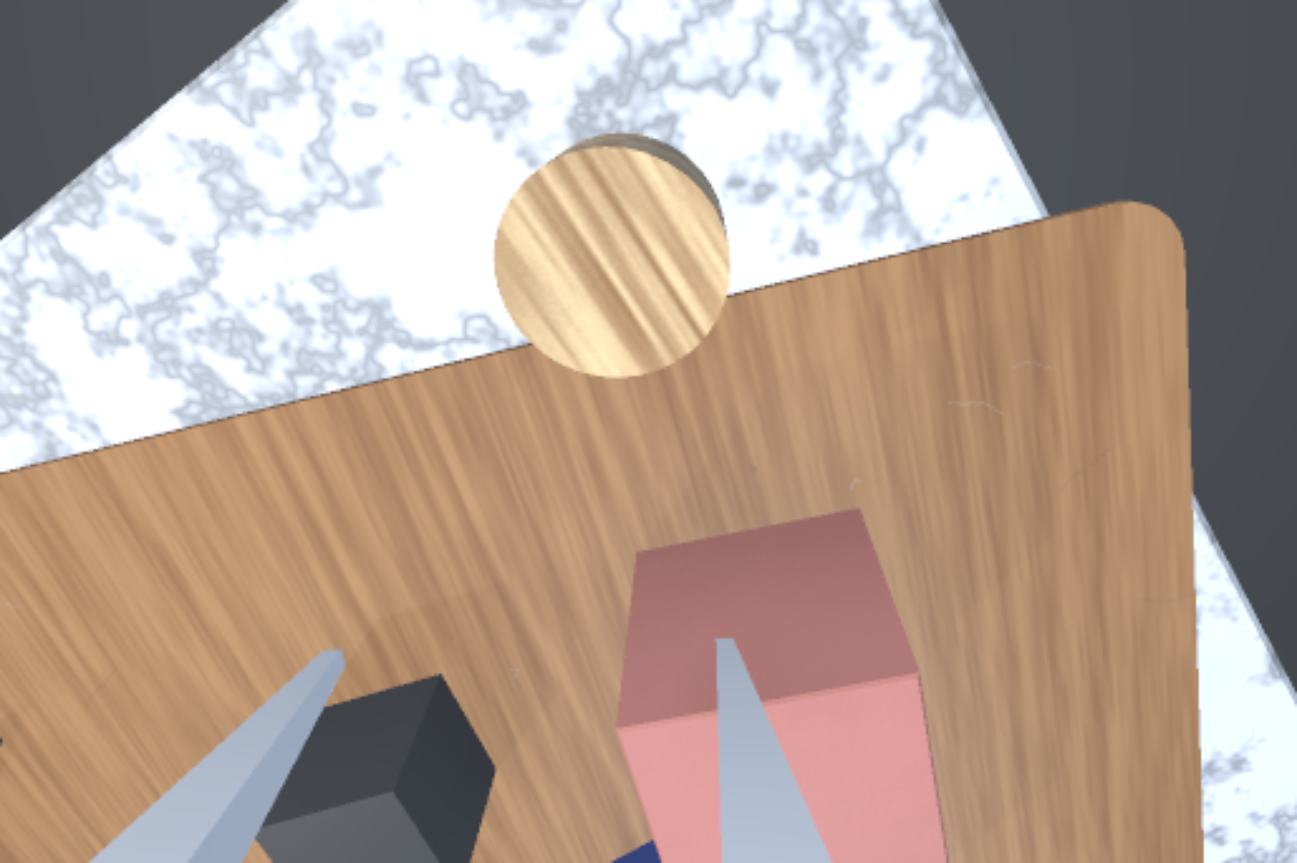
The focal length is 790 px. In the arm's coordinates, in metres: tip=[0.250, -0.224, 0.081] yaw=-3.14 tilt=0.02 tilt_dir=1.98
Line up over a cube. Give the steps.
Cube: pixel (382, 806)
Going straight down, the gripper lands at: (566, 521)
Error right in the picture ≈ -0.038 m
Error up in the picture ≈ -0.048 m
Picture right, in the arm's axes = (cos(yaw), sin(yaw)) = (cos(-3.14), sin(-3.14)) = (-1.000, -0.002)
Picture up, in the arm's axes = (-sin(yaw), cos(yaw)) = (0.002, -1.000)
Move = error right · picture right + error up · picture up = -0.038 · (-1.000, -0.002) + (-0.048) · (0.002, -1.000) = (0.038, 0.048) m
Target = tip + move = (0.250, -0.224) + (0.038, 0.048) = (0.288, -0.176) m
Distance to move = √(0.038² + 0.048²) = 0.061 m
Lined up already (within 0.02 m)? 0.061 ≥ 0.02, so no
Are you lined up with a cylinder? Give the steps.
Cylinder: pixel (614, 256)
Going straight down, the gripper lands at: (566, 521)
Error right in the picture ≈ 0.018 m
Error up in the picture ≈ 0.070 m
Picture right, in the arm's axes = (cos(yaw), sin(yaw)) = (cos(-3.14), sin(-3.14)) = (-1.000, -0.002)
Picture up, in the arm's axes = (-sin(yaw), cos(yaw)) = (0.002, -1.000)
Move = error right · picture right + error up · picture up = 0.018 · (-1.000, -0.002) + 0.070 · (0.002, -1.000) = (-0.018, -0.070) m
Target = tip + move = (0.250, -0.224) + (-0.018, -0.070) = (0.232, -0.294) m
Distance to move = √((-0.018)² + (-0.070)²) = 0.072 m
Lined up (within 0.02 m)? 0.072 ≥ 0.02, so no
